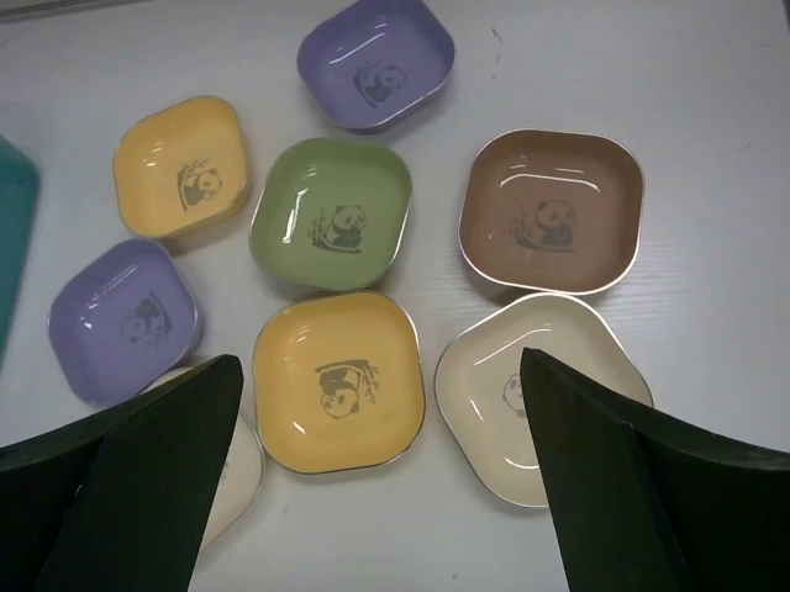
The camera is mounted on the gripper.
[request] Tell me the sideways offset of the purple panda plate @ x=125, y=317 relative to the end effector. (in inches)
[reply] 10.6 inches left
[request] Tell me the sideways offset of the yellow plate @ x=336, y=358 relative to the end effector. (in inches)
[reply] 1.9 inches left
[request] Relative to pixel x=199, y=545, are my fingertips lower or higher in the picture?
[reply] higher
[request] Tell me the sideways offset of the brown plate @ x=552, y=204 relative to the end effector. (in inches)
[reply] 5.7 inches right
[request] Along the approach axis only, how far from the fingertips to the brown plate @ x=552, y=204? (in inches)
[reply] around 10.3 inches
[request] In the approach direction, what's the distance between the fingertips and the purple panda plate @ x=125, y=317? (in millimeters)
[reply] around 220 millimeters
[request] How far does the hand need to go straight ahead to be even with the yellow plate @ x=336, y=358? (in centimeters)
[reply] around 15.9 centimeters
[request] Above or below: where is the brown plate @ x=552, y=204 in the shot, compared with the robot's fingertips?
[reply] above
